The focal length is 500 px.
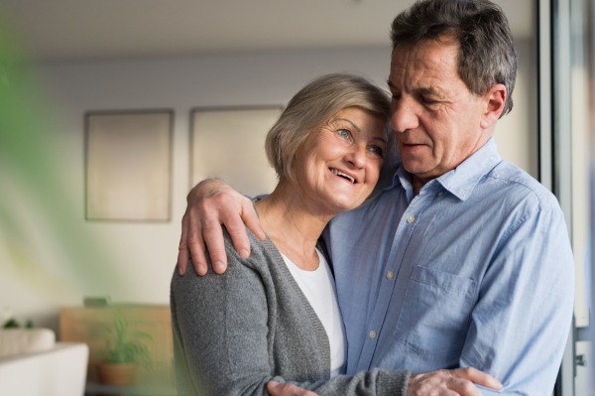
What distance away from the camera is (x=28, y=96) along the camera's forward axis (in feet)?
2.30

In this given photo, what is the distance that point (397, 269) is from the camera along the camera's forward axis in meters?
1.09

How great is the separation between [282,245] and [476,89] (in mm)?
542

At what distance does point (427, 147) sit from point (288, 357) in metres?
0.54

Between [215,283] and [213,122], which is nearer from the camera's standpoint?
[215,283]

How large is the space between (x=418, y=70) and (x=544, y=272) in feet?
1.57

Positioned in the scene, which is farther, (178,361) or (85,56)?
(85,56)

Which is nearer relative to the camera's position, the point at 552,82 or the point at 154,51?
the point at 552,82

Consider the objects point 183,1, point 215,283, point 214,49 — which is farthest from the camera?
point 214,49

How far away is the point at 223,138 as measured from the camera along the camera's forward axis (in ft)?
13.3

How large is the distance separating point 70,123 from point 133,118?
2.08 ft

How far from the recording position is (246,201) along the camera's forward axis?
107cm

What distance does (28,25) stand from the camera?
3.49m

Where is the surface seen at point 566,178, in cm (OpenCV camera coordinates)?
(121, -9, 226)

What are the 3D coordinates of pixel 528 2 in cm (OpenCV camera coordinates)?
(142, -121, 311)

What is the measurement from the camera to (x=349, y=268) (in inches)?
47.7

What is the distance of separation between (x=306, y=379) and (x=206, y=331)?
256 mm

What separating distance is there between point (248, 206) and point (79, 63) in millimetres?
3982

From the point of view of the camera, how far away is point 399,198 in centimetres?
124

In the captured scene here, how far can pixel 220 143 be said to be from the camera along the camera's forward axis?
161 inches

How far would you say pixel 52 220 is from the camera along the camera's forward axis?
1.72 ft

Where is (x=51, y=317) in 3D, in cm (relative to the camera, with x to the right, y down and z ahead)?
(-221, 107, 451)

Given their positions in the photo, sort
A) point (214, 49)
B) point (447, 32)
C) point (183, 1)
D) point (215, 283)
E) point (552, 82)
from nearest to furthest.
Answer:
point (215, 283) < point (447, 32) < point (552, 82) < point (183, 1) < point (214, 49)
